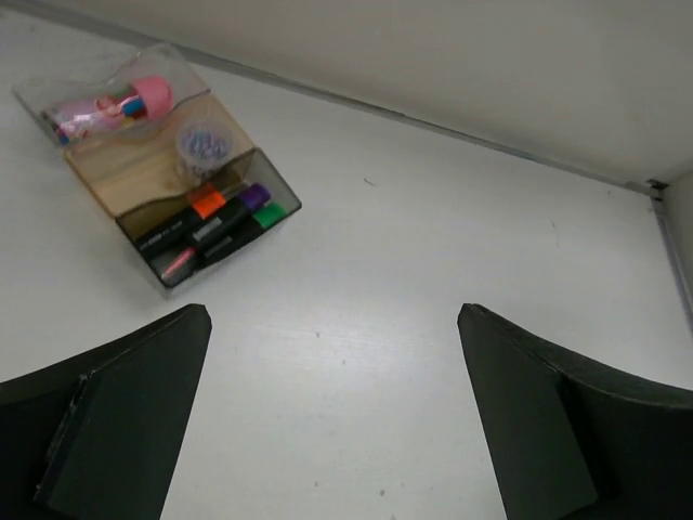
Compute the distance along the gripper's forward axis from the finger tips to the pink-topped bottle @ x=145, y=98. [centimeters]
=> About 33.9 cm.
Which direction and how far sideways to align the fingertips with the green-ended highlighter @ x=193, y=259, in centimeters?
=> Left 15.1 cm.
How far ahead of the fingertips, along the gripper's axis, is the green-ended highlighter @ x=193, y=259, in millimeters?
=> About 192 mm.
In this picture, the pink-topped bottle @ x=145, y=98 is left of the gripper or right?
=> Left.
